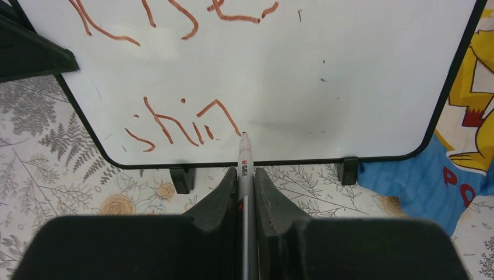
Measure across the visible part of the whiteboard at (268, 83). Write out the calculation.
Actual size ≈ 30.0 cm
Edges: (66, 83), (444, 83)
Size in pixels = 444 - 66 = 378 px
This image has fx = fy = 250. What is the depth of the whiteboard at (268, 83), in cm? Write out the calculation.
Depth = focal length * actual size / size in pixels = 250 * 30.0 / 378 = 19.8 cm
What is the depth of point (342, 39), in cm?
17.5
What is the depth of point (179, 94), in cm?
20.8
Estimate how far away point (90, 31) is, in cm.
18.3
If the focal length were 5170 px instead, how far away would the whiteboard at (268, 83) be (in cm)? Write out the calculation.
Depth = focal length * actual size / size in pixels = 5170 * 30.0 / 378 = 410.3 cm
